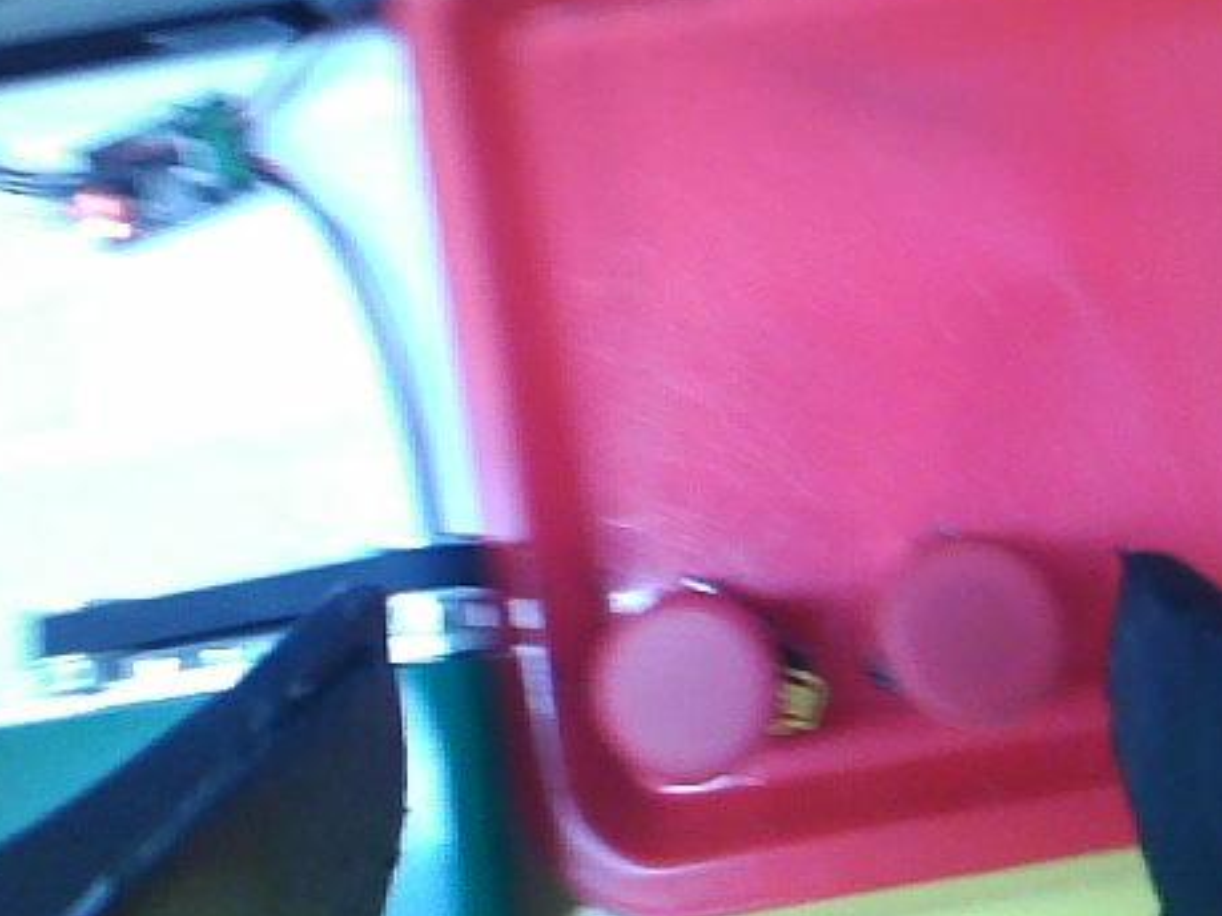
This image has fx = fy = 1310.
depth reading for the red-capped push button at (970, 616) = 261 millimeters
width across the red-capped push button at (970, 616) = 36 millimeters
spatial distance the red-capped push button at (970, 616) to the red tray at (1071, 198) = 141 millimeters
